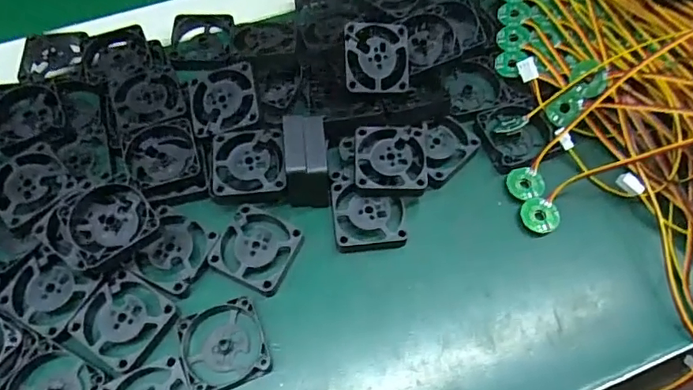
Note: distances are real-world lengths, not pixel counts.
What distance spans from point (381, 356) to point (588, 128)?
18.9cm

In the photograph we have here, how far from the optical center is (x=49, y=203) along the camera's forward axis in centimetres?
27.9

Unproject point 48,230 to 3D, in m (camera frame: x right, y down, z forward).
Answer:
(-0.155, 0.018, 0.271)

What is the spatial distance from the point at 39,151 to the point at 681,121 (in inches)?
14.18

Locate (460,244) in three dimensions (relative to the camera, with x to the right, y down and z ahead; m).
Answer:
(0.066, 0.028, 0.300)

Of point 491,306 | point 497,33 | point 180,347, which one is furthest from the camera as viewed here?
point 497,33

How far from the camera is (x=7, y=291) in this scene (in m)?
0.268

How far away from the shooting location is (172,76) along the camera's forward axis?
31.5 centimetres

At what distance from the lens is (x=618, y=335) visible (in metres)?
0.270

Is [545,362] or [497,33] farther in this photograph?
[497,33]

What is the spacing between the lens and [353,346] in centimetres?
28.2

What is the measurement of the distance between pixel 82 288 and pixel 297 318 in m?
0.113

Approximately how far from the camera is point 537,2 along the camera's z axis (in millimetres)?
348

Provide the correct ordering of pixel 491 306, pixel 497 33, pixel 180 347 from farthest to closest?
1. pixel 497 33
2. pixel 491 306
3. pixel 180 347

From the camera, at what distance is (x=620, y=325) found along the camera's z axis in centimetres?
27.2

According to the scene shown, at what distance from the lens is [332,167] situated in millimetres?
304

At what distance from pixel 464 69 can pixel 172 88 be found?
0.613ft

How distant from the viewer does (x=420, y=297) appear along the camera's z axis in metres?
0.291

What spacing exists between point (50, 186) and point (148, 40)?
0.117 m

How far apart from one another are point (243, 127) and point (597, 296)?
217 mm

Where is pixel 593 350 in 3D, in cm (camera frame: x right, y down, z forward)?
(12.7, 8.0, 26.8)

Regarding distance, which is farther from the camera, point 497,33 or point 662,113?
point 497,33

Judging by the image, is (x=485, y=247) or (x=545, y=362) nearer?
(x=545, y=362)
